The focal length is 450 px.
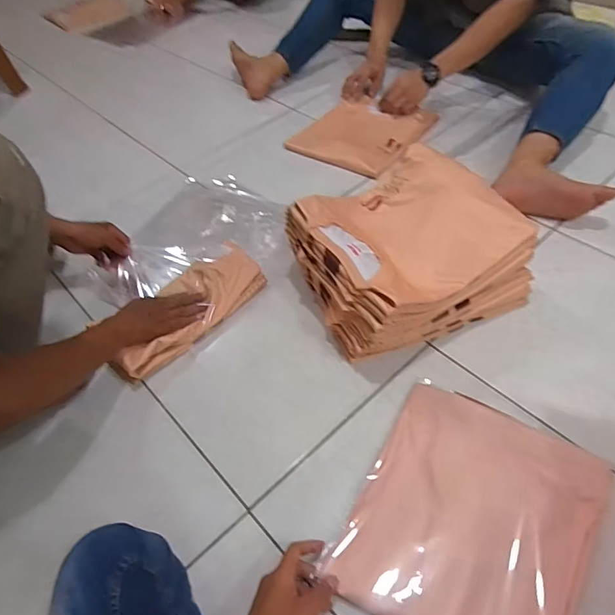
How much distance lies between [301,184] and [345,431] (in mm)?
747

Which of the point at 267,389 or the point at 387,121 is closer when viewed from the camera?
the point at 267,389

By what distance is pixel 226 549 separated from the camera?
0.582 meters

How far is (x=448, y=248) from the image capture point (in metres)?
0.744

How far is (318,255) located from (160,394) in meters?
0.350

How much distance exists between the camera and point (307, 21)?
1.393 m

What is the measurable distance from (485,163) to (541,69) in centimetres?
39.8

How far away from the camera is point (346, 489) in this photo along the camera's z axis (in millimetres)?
617

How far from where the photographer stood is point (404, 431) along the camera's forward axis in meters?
0.664

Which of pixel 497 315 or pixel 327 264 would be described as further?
pixel 497 315

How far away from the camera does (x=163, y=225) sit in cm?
96.9

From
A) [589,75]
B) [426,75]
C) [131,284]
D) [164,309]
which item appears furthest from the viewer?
[426,75]

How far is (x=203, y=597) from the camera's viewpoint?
542 mm

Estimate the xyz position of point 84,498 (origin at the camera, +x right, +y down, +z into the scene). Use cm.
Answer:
(-34.2, 29.4, 66.3)

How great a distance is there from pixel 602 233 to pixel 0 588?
3.891ft

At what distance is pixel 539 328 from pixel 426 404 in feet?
0.869

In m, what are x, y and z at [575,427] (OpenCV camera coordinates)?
(0.404, 0.182, 0.675)

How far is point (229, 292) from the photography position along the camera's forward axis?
33.79 inches

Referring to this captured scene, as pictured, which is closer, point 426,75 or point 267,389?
point 267,389

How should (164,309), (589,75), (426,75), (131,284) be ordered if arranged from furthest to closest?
1. (426,75)
2. (589,75)
3. (131,284)
4. (164,309)

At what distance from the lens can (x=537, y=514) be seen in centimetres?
56.4

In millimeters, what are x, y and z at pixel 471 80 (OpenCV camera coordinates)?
(473, -652, 1359)

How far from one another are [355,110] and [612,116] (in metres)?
0.639
